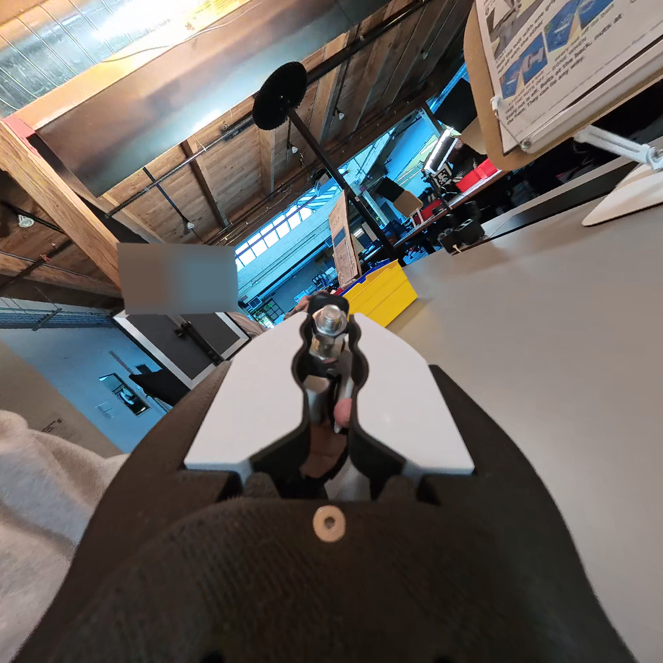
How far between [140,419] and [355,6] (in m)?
5.320

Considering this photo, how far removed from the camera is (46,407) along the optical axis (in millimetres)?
3081

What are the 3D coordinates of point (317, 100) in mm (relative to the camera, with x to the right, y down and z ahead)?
(-230, -3905, 4698)

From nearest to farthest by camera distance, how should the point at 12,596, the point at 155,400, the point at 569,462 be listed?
the point at 569,462, the point at 12,596, the point at 155,400

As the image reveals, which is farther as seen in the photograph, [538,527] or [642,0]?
[642,0]

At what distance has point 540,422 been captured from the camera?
193 millimetres

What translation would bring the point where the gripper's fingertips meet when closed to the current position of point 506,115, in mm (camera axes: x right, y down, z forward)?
(235, -282, 226)

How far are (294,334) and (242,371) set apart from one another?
2.7 centimetres

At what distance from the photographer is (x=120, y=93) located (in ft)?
6.595

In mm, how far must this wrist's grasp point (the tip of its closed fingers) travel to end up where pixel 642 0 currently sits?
397

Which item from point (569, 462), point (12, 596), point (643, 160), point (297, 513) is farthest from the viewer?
point (643, 160)

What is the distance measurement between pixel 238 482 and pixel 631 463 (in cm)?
19.4

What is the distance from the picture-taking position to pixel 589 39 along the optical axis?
0.276m

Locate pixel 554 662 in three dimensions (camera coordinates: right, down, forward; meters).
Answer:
(0.030, 0.044, 0.037)

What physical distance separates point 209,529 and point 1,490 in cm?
31.9

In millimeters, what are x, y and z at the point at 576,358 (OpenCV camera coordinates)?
(191, 21, 217)

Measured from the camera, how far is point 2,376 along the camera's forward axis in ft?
9.641

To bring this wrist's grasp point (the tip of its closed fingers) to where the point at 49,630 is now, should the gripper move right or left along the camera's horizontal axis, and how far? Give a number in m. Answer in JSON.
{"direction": "left", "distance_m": 0.042}

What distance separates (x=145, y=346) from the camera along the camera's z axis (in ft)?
2.689

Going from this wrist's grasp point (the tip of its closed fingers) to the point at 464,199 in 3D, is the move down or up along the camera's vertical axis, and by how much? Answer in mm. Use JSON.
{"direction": "up", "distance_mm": 989}

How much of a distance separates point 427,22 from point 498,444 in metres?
7.338

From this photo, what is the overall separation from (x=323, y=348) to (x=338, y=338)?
0.037 feet

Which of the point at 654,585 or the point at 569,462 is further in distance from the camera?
the point at 569,462

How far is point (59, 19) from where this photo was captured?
4.600 feet

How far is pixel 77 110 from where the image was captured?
6.449 ft

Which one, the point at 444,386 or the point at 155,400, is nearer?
the point at 444,386

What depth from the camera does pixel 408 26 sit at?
15.032 ft
